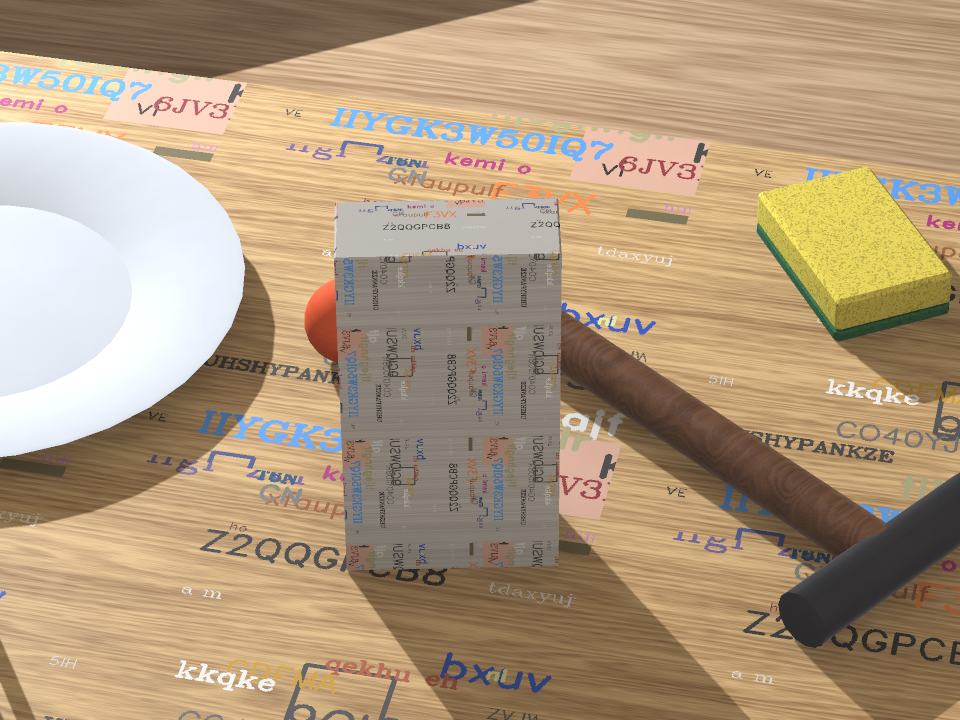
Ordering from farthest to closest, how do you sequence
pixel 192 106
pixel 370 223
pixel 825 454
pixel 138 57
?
1. pixel 138 57
2. pixel 192 106
3. pixel 825 454
4. pixel 370 223

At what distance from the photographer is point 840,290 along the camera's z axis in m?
1.668

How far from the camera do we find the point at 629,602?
5.069ft

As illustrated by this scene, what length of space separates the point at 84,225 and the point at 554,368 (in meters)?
0.345

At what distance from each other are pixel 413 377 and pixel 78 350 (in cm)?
24.1

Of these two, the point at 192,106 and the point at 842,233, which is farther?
the point at 192,106

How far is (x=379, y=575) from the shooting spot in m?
1.559

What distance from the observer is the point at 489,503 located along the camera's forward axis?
1.537 metres

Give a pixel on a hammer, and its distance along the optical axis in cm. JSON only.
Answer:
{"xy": [776, 489], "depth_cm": 156.8}

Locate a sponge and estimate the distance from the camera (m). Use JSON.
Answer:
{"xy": [853, 253], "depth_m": 1.690}

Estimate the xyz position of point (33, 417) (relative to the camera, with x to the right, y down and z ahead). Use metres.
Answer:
(-0.202, 0.026, 1.624)

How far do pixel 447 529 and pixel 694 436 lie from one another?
0.415ft

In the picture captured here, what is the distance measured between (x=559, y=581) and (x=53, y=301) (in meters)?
0.303

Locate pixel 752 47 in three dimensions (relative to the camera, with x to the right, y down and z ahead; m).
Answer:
(0.260, -0.298, 3.426)

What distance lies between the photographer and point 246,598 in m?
1.548

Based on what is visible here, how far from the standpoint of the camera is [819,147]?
3.303m

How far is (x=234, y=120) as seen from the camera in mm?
1816

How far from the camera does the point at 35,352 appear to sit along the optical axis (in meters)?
1.670

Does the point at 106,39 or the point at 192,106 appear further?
the point at 106,39
